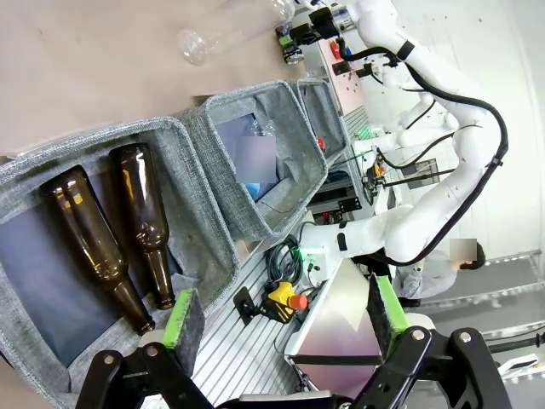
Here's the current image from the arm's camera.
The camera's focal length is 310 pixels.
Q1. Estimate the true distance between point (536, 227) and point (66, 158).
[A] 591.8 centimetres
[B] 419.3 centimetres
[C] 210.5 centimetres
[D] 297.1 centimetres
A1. [B] 419.3 centimetres

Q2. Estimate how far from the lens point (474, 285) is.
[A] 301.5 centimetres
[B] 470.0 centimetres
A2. [A] 301.5 centimetres

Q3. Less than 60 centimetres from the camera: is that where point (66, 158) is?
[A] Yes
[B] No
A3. [A] Yes

